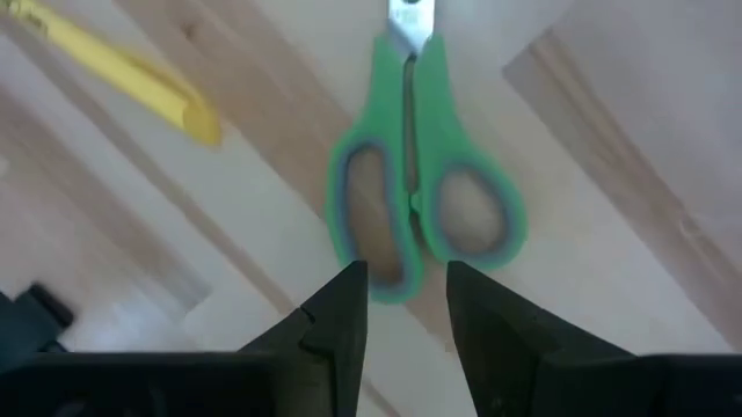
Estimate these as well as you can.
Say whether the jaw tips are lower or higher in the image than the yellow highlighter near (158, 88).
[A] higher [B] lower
B
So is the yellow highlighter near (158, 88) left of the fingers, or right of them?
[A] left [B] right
A
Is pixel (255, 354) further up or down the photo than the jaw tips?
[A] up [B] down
B
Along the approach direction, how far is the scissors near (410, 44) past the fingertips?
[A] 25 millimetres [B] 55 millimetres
B
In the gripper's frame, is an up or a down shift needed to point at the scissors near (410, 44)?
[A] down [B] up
B
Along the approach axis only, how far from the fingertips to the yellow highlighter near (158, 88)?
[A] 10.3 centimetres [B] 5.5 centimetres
B
